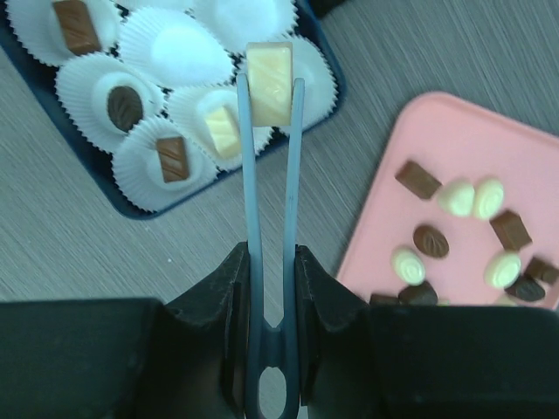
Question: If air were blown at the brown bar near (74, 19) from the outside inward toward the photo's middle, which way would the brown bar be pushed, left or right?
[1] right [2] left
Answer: [1] right

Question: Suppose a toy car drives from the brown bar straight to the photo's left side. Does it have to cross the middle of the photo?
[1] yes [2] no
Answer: [2] no

